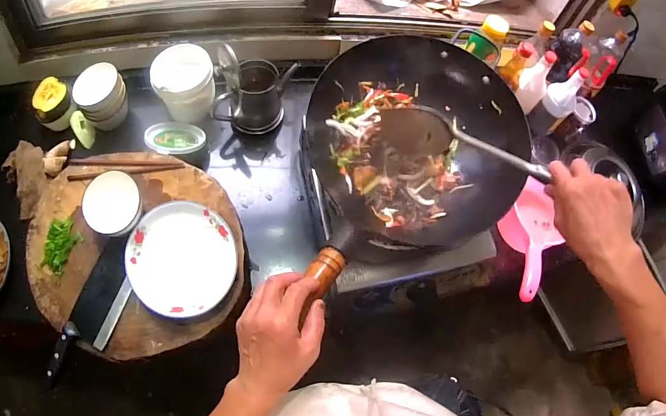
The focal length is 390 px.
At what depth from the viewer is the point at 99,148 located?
857mm

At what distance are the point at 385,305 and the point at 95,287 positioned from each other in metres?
0.47

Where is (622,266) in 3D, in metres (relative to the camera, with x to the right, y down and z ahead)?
(0.269, 0.068, 0.290)

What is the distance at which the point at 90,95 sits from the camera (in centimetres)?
60.9

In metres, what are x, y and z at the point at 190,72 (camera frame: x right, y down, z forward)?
(-0.272, -0.241, 0.653)

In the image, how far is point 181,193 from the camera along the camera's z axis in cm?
61.5

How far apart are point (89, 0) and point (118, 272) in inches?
25.17

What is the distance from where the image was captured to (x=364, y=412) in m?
0.38

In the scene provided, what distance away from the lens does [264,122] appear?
0.73m

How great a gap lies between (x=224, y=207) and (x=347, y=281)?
229 millimetres

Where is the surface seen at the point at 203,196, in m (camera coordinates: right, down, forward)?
(-0.214, -0.014, 0.614)

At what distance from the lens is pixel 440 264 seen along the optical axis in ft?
1.97

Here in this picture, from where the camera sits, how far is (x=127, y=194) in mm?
542

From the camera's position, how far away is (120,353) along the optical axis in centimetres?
49.7

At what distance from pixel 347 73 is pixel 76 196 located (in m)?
0.53

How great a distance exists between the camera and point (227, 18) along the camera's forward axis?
696 mm
